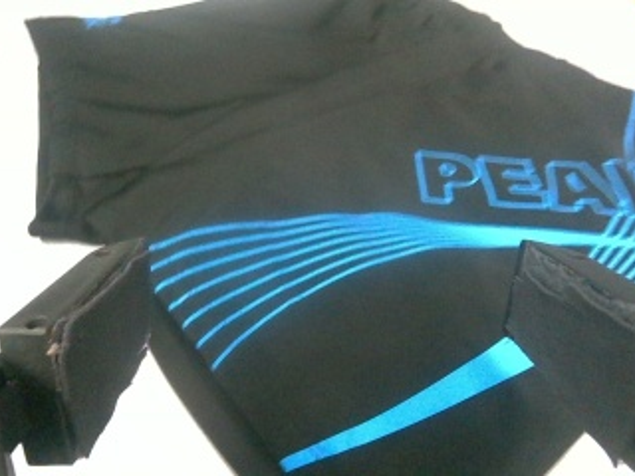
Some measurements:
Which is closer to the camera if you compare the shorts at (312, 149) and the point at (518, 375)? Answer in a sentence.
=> The closer one is the point at (518, 375).
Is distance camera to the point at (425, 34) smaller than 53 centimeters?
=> yes
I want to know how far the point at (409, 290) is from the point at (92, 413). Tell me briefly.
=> About 14.5 centimeters.
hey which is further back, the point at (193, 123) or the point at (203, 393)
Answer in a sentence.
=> The point at (193, 123) is further away.
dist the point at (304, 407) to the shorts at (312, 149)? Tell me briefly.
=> Close to 13.8 centimeters.
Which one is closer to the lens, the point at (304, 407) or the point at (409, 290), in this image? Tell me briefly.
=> the point at (304, 407)
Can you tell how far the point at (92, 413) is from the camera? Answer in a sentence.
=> That's 6.7 centimeters.
